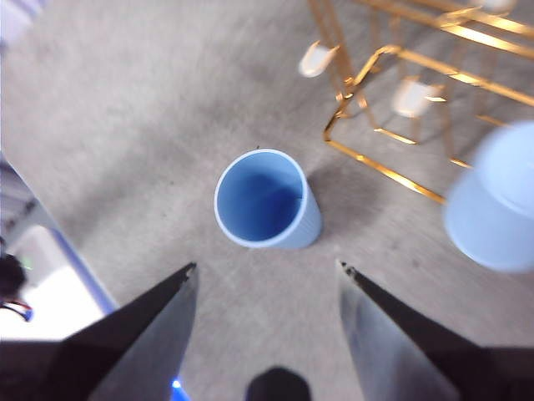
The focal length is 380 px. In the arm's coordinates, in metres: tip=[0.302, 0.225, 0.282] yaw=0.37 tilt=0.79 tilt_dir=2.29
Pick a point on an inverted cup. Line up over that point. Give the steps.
Inverted cup: pixel (492, 200)
Going straight down, the gripper lands at: (362, 324)
Error right in the image ≈ 0.094 m
Error up in the image ≈ 0.061 m
Image right, in the arm's axes = (cos(yaw), sin(yaw)) = (cos(0.37), sin(0.37)) = (0.932, 0.362)
Image up, in the arm's axes = (-sin(yaw), cos(yaw)) = (-0.362, 0.932)
Move = error right × image right + error up × image up = 0.094 × (0.932, 0.362) + 0.061 × (-0.362, 0.932) = (0.066, 0.091) m
New position = tip + move = (0.302, 0.225) + (0.066, 0.091) = (0.368, 0.316) m
Length of the move = √(0.066² + 0.091²) = 0.112 m
Already lined up (within 0.02 m)? 0.112 ≥ 0.02, so no
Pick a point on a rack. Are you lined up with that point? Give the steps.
Rack: pixel (387, 50)
Going straight down, the gripper lands at: (362, 324)
Error right in the image ≈ 0.052 m
Error up in the image ≈ 0.288 m
Image right, in the arm's axes = (cos(yaw), sin(yaw)) = (cos(0.37), sin(0.37)) = (0.932, 0.362)
Image up, in the arm's axes = (-sin(yaw), cos(yaw)) = (-0.362, 0.932)
Move = error right × image right + error up × image up = 0.052 × (0.932, 0.362) + 0.288 × (-0.362, 0.932) = (-0.056, 0.287) m
New position = tip + move = (0.302, 0.225) + (-0.056, 0.287) = (0.246, 0.512) m
Length of the move = √((-0.056)² + 0.287²) = 0.292 m
Lined up (within 0.02 m)? 0.292 ≥ 0.02, so no
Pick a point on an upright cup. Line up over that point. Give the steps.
Upright cup: pixel (265, 200)
Going straight down, the gripper lands at: (362, 324)
Error right in the image ≈ -0.083 m
Error up in the image ≈ 0.117 m
Image right, in the arm's axes = (cos(yaw), sin(yaw)) = (cos(0.37), sin(0.37)) = (0.932, 0.362)
Image up, in the arm's axes = (-sin(yaw), cos(yaw)) = (-0.362, 0.932)
Move = error right × image right + error up × image up = -0.083 × (0.932, 0.362) + 0.117 × (-0.362, 0.932) = (-0.120, 0.079) m
New position = tip + move = (0.302, 0.225) + (-0.120, 0.079) = (0.182, 0.304) m
Length of the move = √((-0.120)² + 0.079²) = 0.144 m
Already lined up (within 0.02 m)? 0.144 ≥ 0.02, so no
